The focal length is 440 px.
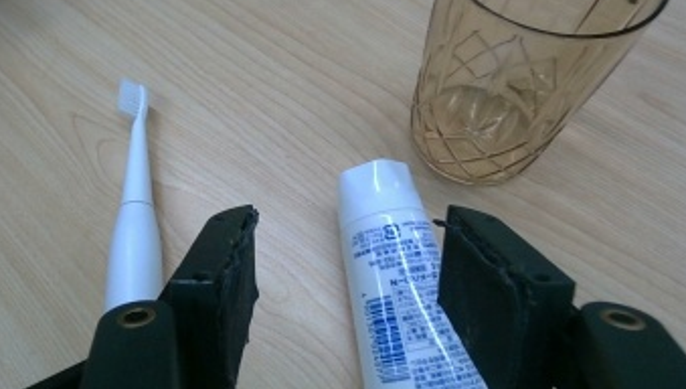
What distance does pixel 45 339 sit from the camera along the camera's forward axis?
0.189m

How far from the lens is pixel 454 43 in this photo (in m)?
0.173

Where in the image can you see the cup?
[521,67]

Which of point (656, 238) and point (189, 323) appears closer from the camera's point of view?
point (189, 323)

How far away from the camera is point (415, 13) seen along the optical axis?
30.2cm

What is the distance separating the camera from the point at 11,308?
195 mm

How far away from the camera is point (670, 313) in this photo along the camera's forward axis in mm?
208

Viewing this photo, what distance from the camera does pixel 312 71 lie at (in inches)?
10.77

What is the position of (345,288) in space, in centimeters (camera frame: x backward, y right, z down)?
(-20.8, 0.1, 4.5)

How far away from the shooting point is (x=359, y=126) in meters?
0.254

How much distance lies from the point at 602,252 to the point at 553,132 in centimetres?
6.5

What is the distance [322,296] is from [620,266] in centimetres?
14.3

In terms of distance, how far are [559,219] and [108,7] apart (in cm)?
31.6

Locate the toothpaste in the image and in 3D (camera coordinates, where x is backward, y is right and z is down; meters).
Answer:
(403, 302), at (-0.171, 0.023, 0.042)

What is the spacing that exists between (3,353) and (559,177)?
287 millimetres

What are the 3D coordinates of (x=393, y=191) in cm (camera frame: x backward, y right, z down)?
(-19.0, 2.1, -0.1)

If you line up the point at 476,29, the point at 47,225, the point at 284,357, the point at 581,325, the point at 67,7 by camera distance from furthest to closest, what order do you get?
the point at 67,7 > the point at 47,225 > the point at 284,357 > the point at 476,29 > the point at 581,325

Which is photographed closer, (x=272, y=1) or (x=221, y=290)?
(x=221, y=290)

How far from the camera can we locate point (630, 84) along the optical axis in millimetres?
276
